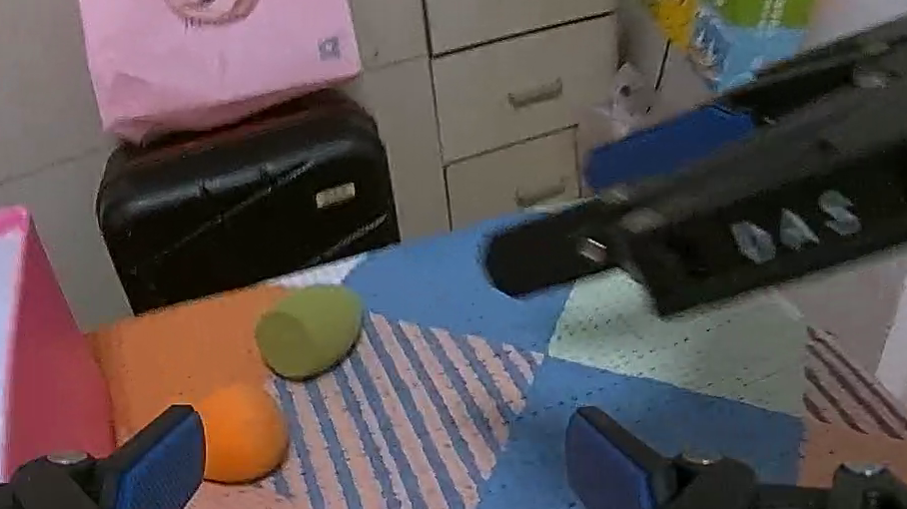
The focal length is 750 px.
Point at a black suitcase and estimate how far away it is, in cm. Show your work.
Location: (290, 189)
Opposite edges: (103, 237), (387, 161)
Apparent size = sqrt((387 - 103)^2 + (237 - 161)^2) = 294 px
Real size ≈ 34.2 cm
Depth = focal length * real size / apparent size = 750 * 34.2 / 294 = 87.2 cm
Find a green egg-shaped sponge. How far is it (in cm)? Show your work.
Location: (307, 333)
Opposite edges: (264, 361), (359, 298)
Apparent size = sqrt((359 - 264)^2 + (361 - 298)^2) = 114 px
Real size ≈ 5.4 cm
Depth = focal length * real size / apparent size = 750 * 5.4 / 114 = 35.5 cm
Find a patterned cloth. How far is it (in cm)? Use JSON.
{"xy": [423, 495], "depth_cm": 28.0}
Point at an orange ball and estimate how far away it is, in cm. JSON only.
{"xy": [246, 432], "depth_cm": 28.5}
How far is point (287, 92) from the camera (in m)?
0.856
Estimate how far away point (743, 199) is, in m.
0.111
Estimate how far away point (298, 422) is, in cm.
32.3
